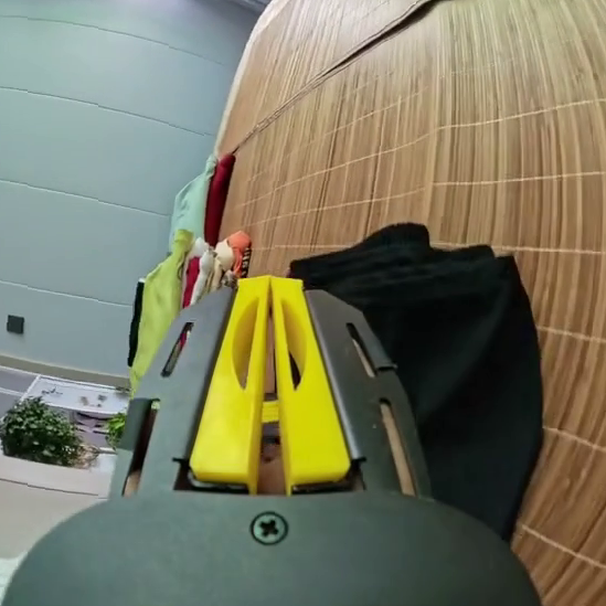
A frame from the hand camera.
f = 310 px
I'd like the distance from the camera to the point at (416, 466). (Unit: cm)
6.3cm
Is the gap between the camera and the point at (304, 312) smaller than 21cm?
Yes
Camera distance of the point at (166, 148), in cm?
150.5cm
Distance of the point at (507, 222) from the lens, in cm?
19.8cm
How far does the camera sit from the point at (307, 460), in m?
0.062m
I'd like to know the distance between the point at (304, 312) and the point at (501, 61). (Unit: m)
0.301m
